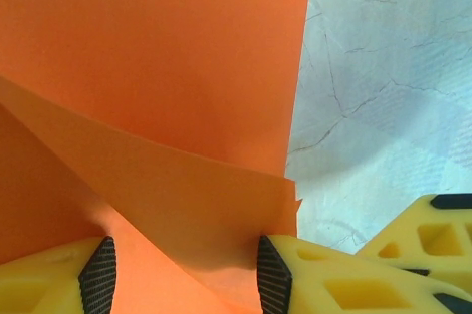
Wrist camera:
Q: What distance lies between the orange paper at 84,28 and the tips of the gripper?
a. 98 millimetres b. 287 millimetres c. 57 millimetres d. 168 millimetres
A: c
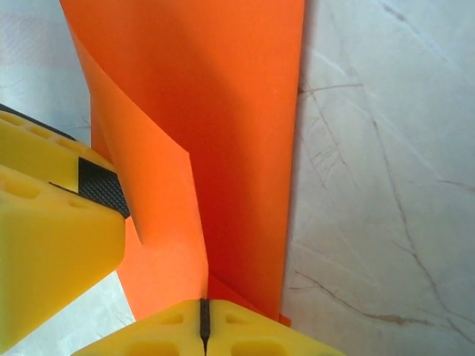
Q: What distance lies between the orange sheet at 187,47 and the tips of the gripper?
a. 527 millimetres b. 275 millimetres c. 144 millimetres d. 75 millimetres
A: d
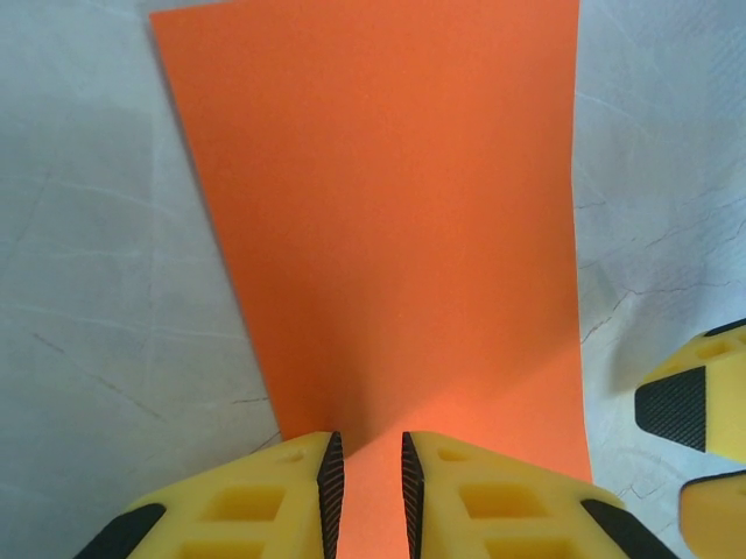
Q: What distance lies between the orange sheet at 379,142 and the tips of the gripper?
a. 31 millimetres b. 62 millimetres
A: b
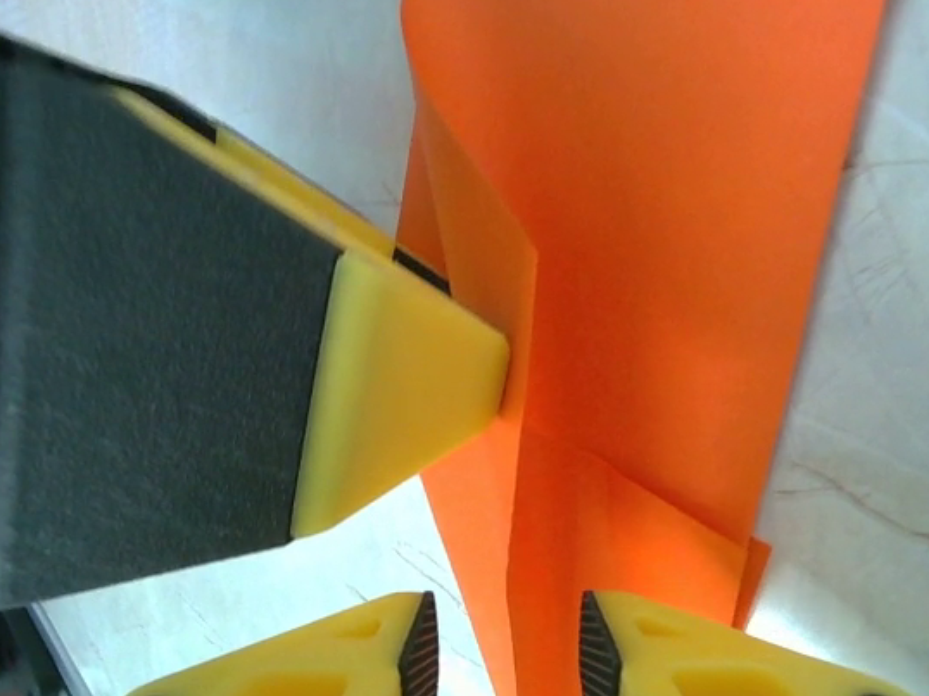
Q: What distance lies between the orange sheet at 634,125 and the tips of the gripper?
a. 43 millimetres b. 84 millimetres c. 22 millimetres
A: b
